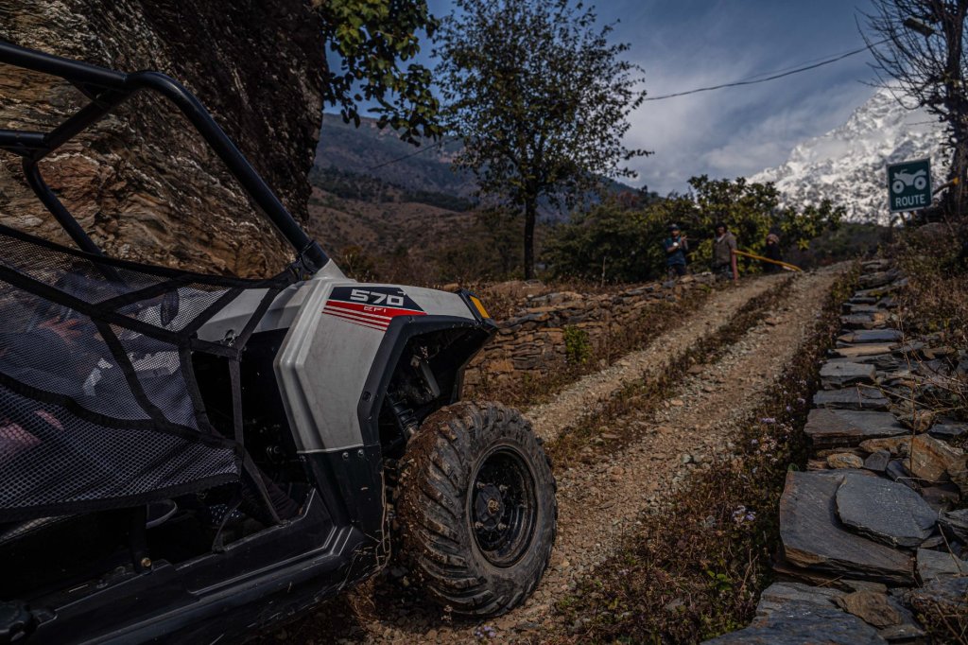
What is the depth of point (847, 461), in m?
3.311
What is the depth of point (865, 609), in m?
2.080
